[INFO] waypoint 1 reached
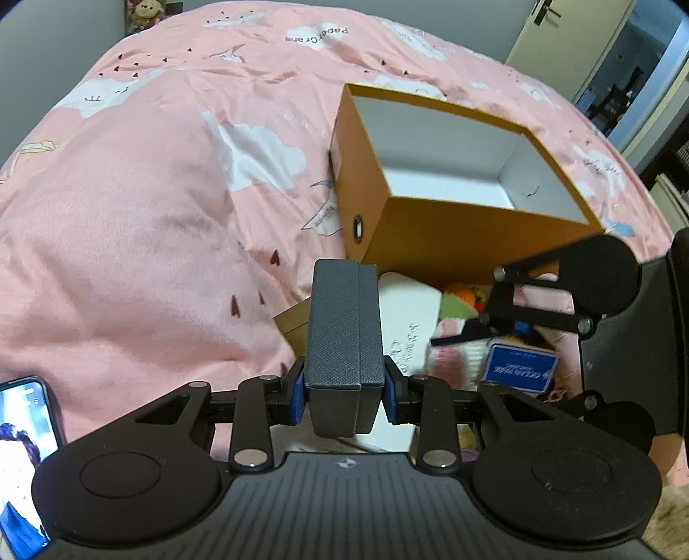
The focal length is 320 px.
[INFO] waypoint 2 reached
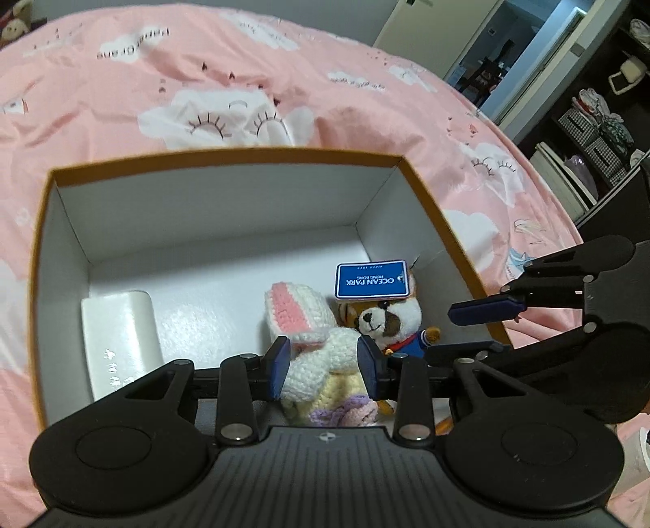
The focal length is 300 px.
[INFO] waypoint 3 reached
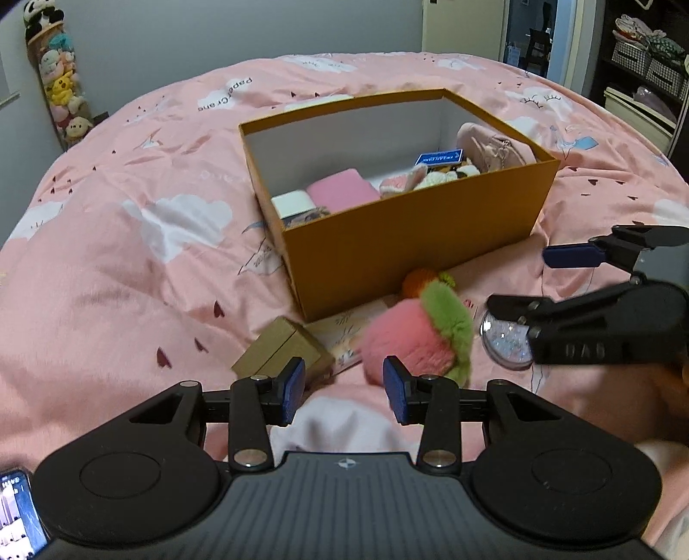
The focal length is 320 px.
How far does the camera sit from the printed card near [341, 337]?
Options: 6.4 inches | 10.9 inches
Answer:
10.9 inches
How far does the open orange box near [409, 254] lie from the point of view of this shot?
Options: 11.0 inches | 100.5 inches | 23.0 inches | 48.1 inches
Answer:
11.0 inches
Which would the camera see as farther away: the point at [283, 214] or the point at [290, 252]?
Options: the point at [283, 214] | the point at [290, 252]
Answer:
the point at [283, 214]
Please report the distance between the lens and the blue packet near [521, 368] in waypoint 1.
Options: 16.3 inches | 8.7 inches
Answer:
8.7 inches
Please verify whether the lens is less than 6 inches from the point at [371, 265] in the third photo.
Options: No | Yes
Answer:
No
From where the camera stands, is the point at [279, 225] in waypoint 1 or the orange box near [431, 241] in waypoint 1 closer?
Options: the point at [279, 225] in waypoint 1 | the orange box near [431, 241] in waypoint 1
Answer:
the orange box near [431, 241] in waypoint 1
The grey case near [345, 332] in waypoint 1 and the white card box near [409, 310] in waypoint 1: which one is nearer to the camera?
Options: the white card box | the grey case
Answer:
the grey case
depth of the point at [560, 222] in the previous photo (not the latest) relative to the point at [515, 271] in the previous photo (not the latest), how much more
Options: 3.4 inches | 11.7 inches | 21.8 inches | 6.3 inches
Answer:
11.7 inches
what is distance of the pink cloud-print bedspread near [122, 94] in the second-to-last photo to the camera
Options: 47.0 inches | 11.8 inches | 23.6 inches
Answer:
11.8 inches
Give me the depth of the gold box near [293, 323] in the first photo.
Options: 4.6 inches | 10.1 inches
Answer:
10.1 inches
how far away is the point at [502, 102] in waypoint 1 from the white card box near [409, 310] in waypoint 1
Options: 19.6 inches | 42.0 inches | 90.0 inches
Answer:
19.6 inches
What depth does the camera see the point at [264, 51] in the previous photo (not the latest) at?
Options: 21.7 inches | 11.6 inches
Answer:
21.7 inches
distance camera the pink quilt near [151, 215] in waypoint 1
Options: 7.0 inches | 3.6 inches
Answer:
7.0 inches
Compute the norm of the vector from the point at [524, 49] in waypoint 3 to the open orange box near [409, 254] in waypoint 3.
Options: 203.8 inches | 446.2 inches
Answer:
203.8 inches
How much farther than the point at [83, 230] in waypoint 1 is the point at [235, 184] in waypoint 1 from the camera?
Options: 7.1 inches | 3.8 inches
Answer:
7.1 inches
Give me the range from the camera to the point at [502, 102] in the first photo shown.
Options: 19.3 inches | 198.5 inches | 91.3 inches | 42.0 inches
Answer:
19.3 inches
